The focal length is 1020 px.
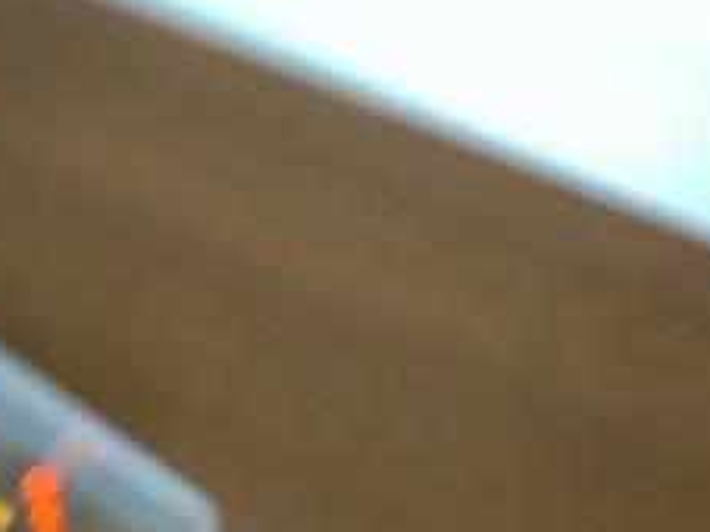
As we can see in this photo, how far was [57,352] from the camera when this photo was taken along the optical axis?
566 millimetres

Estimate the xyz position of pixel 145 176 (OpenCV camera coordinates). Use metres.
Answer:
(-0.131, -0.056, 0.634)

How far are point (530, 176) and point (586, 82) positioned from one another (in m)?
0.079

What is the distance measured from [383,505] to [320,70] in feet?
0.968

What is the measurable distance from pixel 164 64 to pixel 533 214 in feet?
0.850

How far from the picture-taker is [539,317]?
26.57 inches

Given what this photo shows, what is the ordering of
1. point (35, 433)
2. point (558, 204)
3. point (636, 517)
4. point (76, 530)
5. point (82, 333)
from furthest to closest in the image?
point (558, 204), point (636, 517), point (82, 333), point (76, 530), point (35, 433)

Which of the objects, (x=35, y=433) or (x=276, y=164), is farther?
(x=276, y=164)

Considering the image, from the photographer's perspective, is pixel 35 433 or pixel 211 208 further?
pixel 211 208

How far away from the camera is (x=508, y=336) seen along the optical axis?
26.07 inches

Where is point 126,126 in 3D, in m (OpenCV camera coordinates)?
(-0.146, -0.090, 0.646)

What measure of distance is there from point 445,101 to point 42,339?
1.014ft

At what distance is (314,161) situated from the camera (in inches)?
26.62

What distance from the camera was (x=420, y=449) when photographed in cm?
61.1

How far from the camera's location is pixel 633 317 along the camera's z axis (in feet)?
2.283

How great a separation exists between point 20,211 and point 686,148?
40.6 cm

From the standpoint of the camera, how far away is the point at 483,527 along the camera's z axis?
23.69 inches

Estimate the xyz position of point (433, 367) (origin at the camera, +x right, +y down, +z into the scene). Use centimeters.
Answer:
(4.4, 6.2, 63.7)

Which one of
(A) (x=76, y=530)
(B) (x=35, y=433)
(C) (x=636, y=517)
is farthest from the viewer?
(C) (x=636, y=517)

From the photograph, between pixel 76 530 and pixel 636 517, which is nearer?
pixel 76 530

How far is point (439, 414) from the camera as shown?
2.049 ft

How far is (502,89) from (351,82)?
96mm

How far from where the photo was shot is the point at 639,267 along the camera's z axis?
0.715 meters
